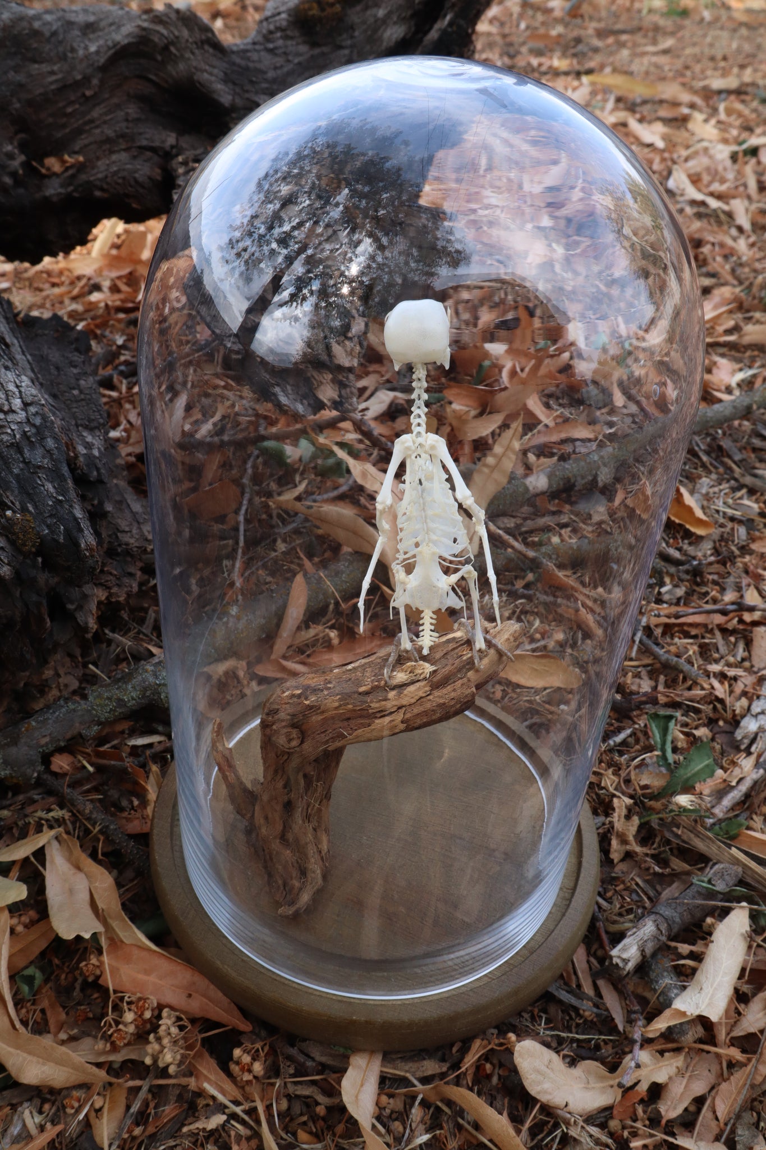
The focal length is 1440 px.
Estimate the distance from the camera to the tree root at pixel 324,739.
Approximately 19.2 inches.
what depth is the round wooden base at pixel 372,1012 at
Approximately 19.6 inches.
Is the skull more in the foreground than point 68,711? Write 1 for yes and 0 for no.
1
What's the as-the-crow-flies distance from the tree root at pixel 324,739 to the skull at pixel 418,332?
Approximately 5.7 inches.
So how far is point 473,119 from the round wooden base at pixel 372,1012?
Approximately 12.0 inches.
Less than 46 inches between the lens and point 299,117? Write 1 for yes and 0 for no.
1
